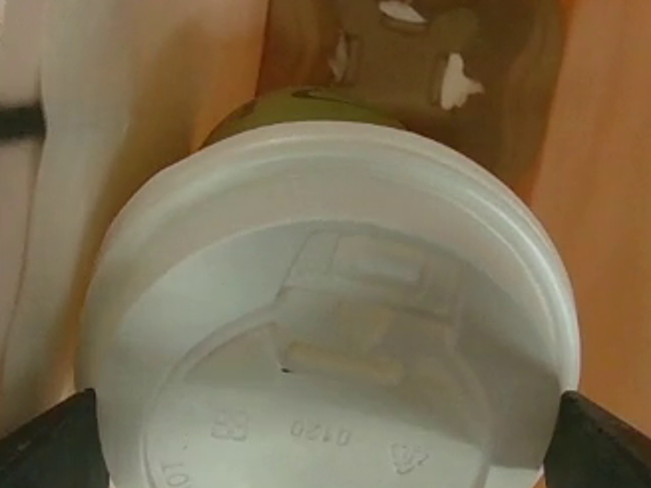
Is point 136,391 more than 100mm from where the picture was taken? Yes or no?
yes

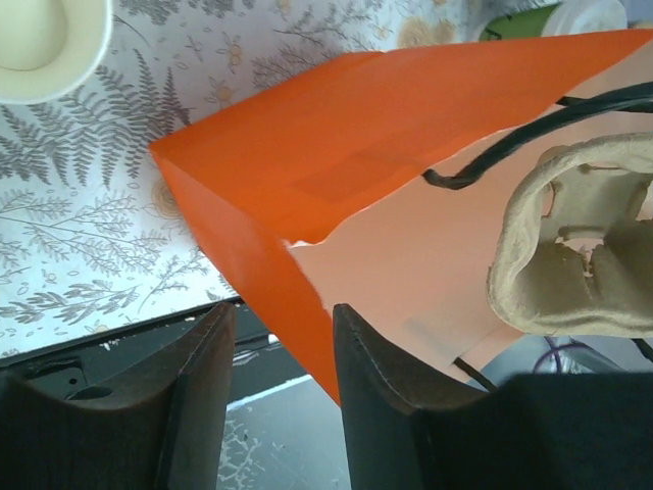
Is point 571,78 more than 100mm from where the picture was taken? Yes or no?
yes

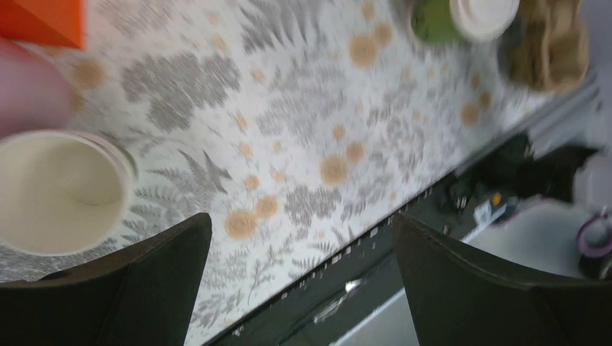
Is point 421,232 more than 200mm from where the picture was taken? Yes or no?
no

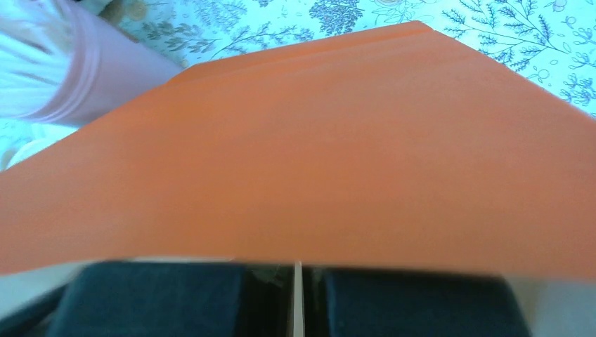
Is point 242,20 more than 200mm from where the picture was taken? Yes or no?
yes

